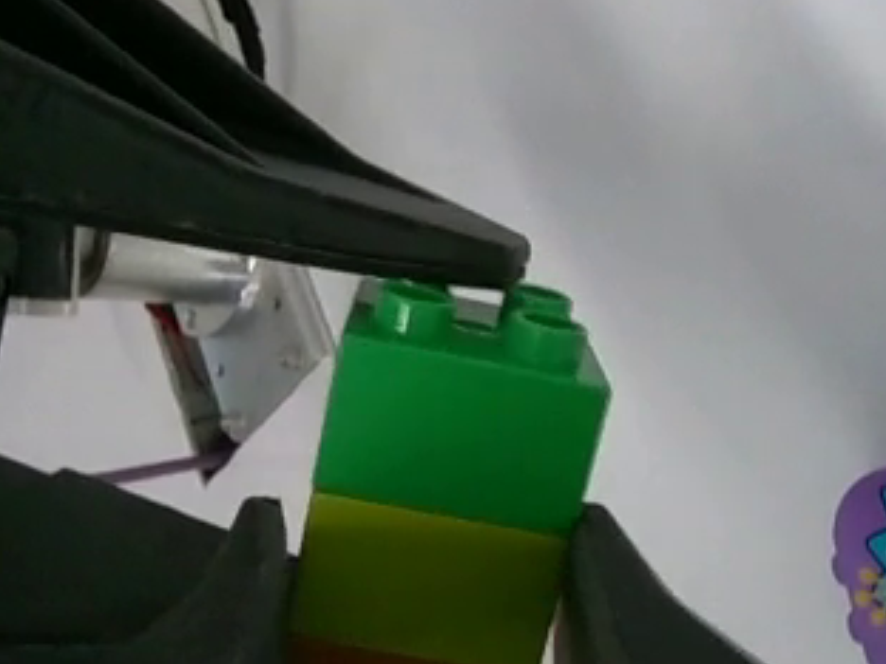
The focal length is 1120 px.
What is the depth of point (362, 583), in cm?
13.3
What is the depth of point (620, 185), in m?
0.396
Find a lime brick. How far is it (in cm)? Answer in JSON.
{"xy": [393, 580], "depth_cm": 13.3}
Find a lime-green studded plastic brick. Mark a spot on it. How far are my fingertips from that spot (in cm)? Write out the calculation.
Where the fingertips would meet: pixel (434, 522), depth ≈ 14.9 cm
Lime-green studded plastic brick: pixel (469, 404), depth ≈ 12.6 cm
Forward = object depth - fingertip depth = 12.6 - 14.9 = -2.3 cm
Right of the fingertips ≈ 0.4 cm
Down from the fingertips ≈ -1.7 cm
Straight-line distance = √(forward² + right² + down²) = √((-2.3)² + 0.4² + (-1.7)²) = 2.9 cm
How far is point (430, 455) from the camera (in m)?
0.128
